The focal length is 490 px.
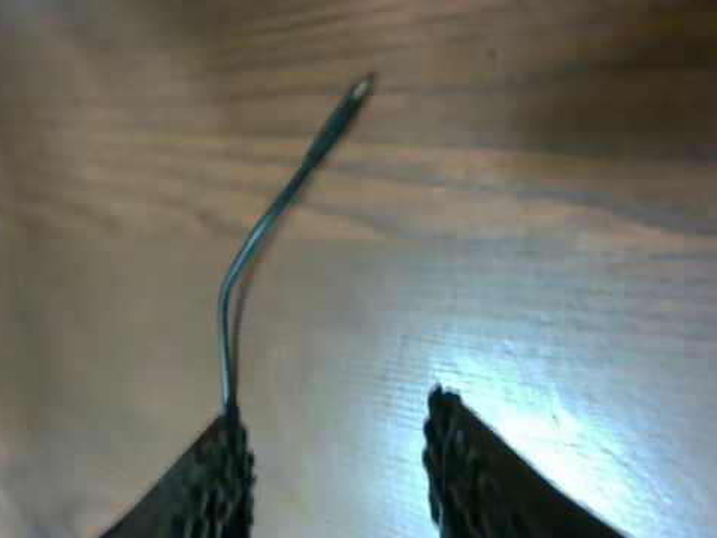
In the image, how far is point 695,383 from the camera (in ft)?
0.498

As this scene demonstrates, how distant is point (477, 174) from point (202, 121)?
134 millimetres

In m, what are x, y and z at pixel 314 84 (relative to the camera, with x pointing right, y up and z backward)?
(-0.018, 0.075, -0.196)

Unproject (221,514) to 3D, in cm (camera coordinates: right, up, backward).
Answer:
(-2.4, -4.3, -8.2)

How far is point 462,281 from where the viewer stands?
180 mm

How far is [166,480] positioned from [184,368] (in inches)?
7.94

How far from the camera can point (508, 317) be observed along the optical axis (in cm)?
17.4

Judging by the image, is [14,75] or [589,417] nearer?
[589,417]

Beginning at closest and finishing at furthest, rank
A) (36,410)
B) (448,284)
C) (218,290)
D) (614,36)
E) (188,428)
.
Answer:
(614,36)
(448,284)
(218,290)
(188,428)
(36,410)

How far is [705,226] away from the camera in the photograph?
145 mm

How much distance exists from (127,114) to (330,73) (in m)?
0.127

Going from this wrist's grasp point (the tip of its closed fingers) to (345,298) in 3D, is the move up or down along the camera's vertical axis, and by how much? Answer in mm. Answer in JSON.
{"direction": "up", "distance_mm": 22}

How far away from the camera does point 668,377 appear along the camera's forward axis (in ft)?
0.508

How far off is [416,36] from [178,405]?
221mm

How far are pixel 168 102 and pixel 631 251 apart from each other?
211mm

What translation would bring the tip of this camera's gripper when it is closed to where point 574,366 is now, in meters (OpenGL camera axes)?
(0.079, 0.002, -0.072)

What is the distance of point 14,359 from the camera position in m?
0.351

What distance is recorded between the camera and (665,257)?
15.0 centimetres

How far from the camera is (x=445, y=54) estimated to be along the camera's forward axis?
0.171 m

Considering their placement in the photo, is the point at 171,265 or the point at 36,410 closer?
the point at 171,265

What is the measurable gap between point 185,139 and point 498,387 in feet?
0.593

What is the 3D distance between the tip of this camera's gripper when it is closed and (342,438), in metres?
0.128

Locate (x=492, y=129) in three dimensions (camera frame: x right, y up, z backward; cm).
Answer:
(4.5, 4.7, -16.7)

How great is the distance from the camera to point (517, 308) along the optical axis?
0.566 ft

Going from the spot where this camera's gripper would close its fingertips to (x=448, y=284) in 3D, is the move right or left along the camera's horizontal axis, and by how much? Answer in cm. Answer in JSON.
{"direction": "right", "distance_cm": 4.1}

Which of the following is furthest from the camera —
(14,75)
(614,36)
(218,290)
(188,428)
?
(14,75)

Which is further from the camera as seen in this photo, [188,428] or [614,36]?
[188,428]
